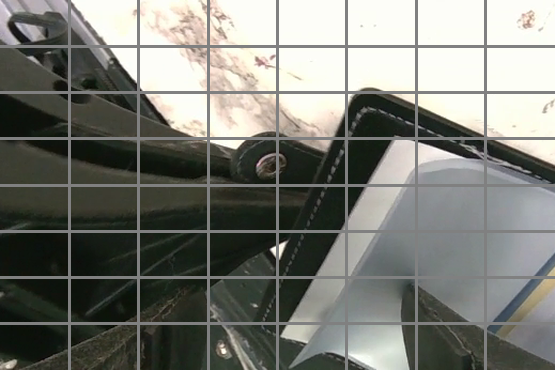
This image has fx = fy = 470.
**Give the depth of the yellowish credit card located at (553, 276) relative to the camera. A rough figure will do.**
132mm

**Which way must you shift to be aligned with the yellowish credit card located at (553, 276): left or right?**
right

